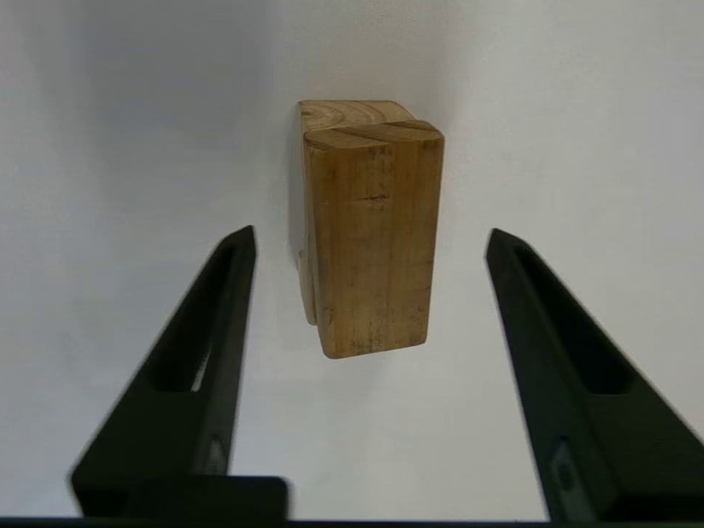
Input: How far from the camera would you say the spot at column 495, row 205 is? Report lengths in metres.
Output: 0.209 metres.
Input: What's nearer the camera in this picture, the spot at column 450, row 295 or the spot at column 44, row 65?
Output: The spot at column 44, row 65.
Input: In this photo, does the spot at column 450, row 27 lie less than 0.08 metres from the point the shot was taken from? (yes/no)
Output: No.
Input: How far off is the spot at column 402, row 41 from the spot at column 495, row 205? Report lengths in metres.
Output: 0.080 metres.
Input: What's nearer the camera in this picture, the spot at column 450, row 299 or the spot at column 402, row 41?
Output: The spot at column 402, row 41.
